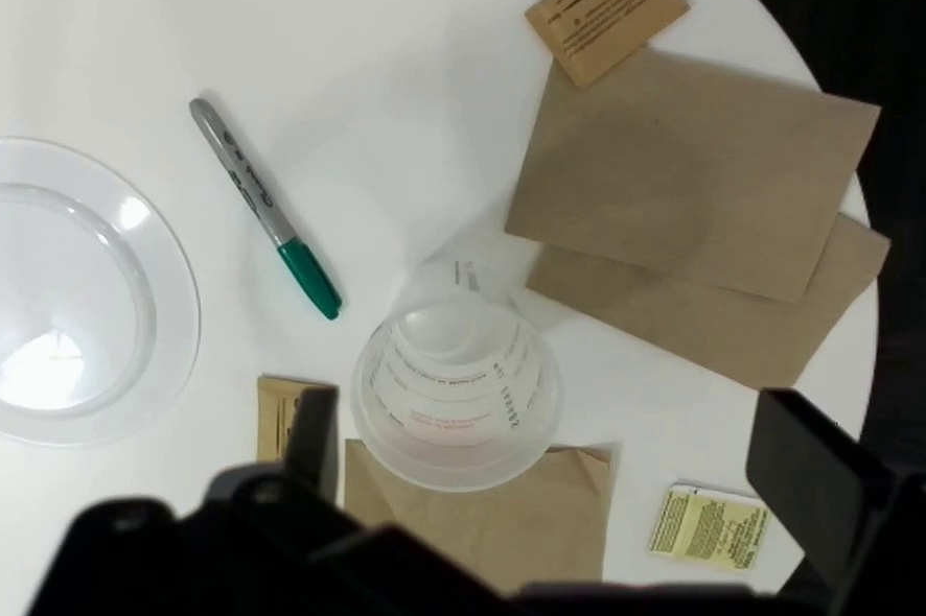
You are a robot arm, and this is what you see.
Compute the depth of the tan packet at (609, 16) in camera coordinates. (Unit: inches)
~14.5 inches.
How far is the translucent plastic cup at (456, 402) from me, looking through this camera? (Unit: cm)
~40.4 centimeters.
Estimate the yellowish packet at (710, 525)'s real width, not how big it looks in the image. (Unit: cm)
~6.6 centimeters.
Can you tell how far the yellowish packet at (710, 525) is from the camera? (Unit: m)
~0.471 meters.
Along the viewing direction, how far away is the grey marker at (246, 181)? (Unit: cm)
~40.2 centimeters.
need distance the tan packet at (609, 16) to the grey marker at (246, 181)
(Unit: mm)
~198 millimeters.
